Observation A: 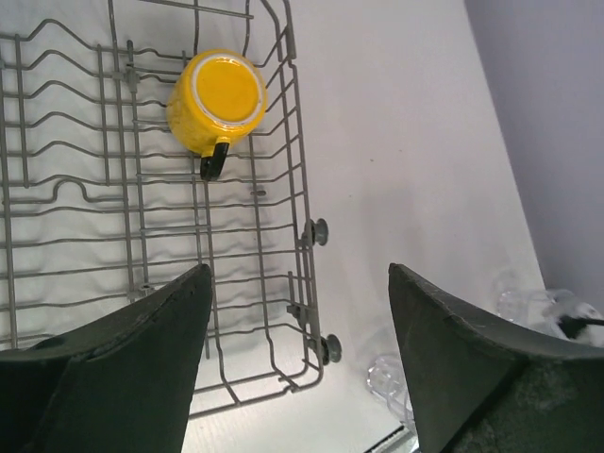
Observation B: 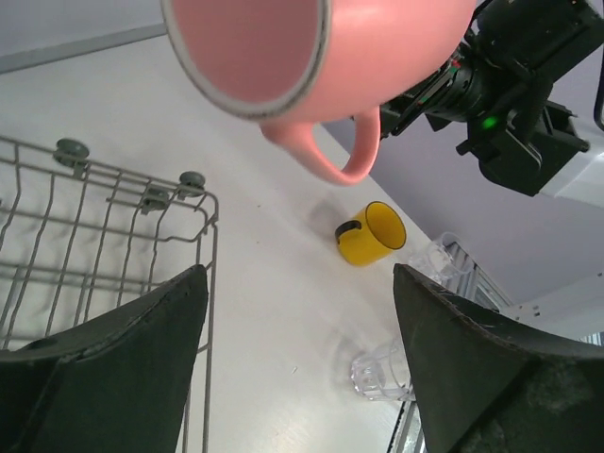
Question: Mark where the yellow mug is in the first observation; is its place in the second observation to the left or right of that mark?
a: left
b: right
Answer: b

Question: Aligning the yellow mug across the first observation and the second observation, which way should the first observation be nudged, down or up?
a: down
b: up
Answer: a

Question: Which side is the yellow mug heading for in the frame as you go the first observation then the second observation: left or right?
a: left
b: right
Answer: b

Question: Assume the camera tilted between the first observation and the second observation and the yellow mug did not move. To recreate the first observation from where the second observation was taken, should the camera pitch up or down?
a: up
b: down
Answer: b

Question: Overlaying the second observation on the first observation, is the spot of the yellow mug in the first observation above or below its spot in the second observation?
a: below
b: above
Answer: b

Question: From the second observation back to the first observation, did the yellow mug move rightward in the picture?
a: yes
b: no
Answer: b

